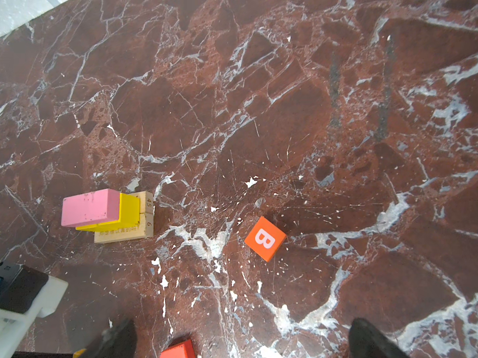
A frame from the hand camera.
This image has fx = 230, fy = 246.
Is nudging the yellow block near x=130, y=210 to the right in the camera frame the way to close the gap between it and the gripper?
Yes.
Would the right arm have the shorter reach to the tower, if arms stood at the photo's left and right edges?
No.
